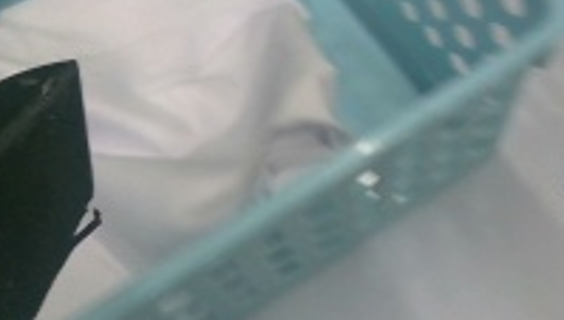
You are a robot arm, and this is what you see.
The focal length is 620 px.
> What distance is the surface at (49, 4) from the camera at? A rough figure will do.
The depth of the surface at (49, 4) is 0.27 metres.
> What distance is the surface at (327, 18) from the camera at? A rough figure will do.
The depth of the surface at (327, 18) is 0.26 metres.
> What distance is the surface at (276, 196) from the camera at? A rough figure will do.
The depth of the surface at (276, 196) is 0.14 metres.
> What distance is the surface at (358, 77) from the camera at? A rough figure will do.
The depth of the surface at (358, 77) is 0.25 metres.
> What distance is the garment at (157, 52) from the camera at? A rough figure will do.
The depth of the garment at (157, 52) is 0.26 metres.
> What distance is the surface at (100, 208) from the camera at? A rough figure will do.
The depth of the surface at (100, 208) is 0.22 metres.
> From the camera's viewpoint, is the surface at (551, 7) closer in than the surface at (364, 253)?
Yes.
